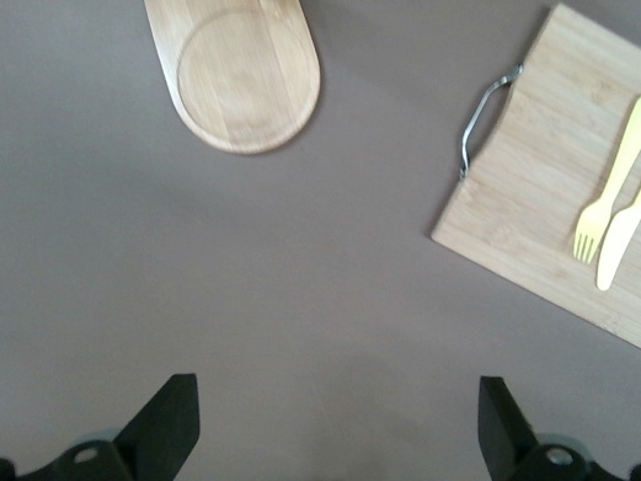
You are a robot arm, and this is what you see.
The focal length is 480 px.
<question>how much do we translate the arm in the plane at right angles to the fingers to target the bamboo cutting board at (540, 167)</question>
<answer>The offset is 16.6 centimeters to the right and 8.8 centimeters up.</answer>
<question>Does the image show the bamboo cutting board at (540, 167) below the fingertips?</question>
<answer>No.</answer>
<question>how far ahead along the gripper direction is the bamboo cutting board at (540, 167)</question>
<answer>About 27.6 centimeters.</answer>
